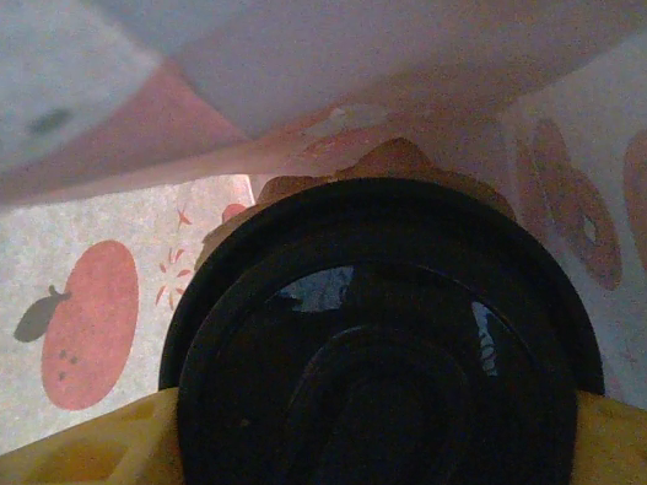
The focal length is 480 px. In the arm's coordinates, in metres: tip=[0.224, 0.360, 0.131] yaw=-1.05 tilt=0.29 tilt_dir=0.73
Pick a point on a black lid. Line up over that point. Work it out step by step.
Black lid: pixel (389, 349)
Spot straight below the gripper: (378, 419)
Offset right in the image: about 0.003 m
Offset up in the image: about 0.020 m
Image right, in the arm's axes = (cos(yaw), sin(yaw)) = (cos(-1.05), sin(-1.05)) = (0.498, -0.867)
Image up, in the arm's axes = (-sin(yaw), cos(yaw)) = (0.867, 0.498)
Move = offset right * image right + offset up * image up = 0.003 * (0.498, -0.867) + 0.020 * (0.867, 0.498) = (0.019, 0.007) m
Target = tip + move = (0.224, 0.360) + (0.019, 0.007) = (0.243, 0.367) m
Length of the move = sqrt(0.019^2 + 0.007^2) = 0.02025 m
Lined up before moving (within 0.02 m)? 0.02025 >= 0.02, so no
